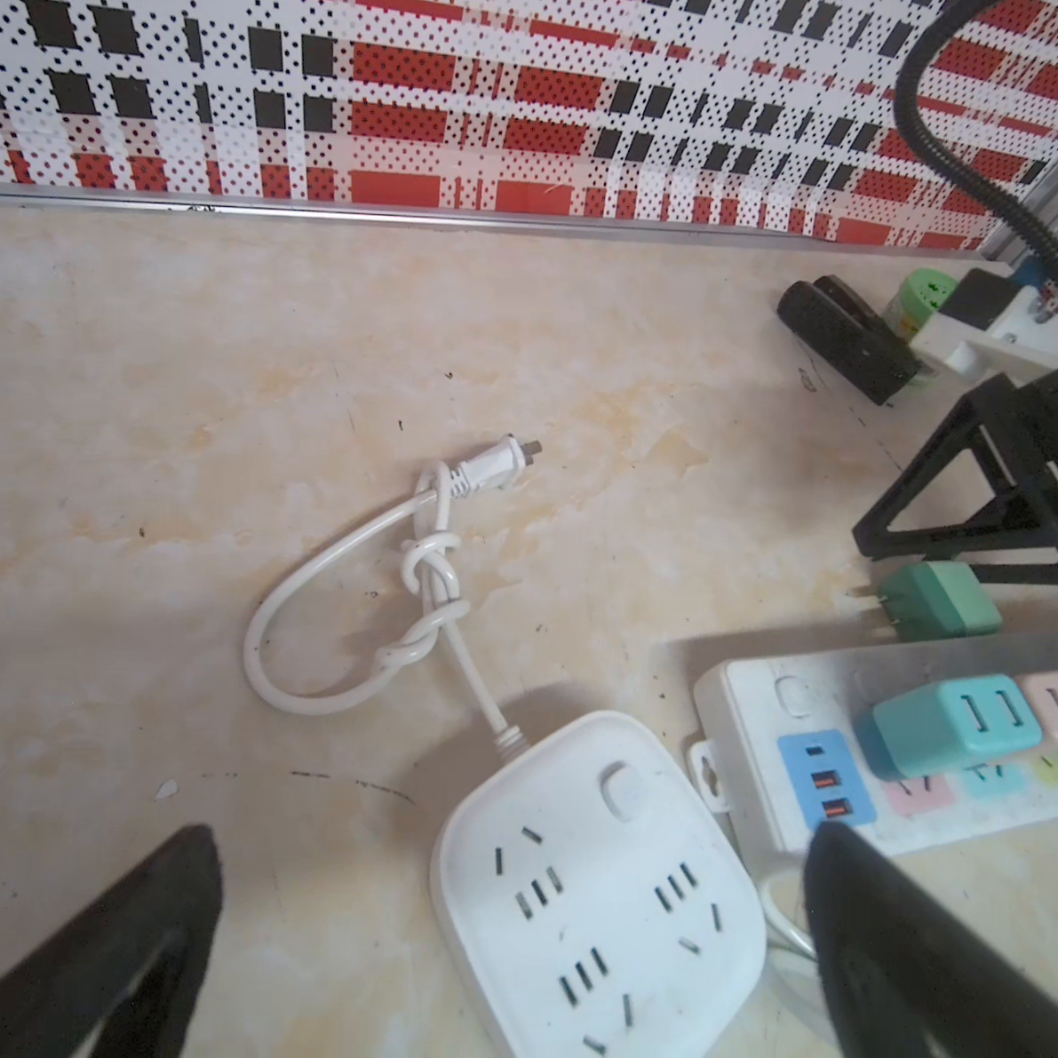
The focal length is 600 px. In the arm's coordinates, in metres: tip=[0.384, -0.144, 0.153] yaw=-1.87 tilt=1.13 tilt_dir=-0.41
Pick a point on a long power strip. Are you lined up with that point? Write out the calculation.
Long power strip: at (775, 704)
Spot straight below the gripper: (416, 942)
Gap right in the picture ≈ 0.142 m
Gap up in the picture ≈ 0.077 m
Picture right, in the arm's axes = (cos(yaw), sin(yaw)) = (cos(-1.87), sin(-1.87)) = (-0.295, -0.956)
Picture up, in the arm's axes = (-sin(yaw), cos(yaw)) = (0.956, -0.295)
Move = gap right * picture right + gap up * picture up = 0.142 * (-0.295, -0.956) + 0.077 * (0.956, -0.295) = (0.032, -0.158) m
Target = tip + move = (0.384, -0.144) + (0.032, -0.158) = (0.416, -0.302) m
Length of the move = sqrt(0.032^2 + (-0.158)^2) = 0.161 m
Lined up (within 0.02 m)? 0.161 >= 0.02, so no
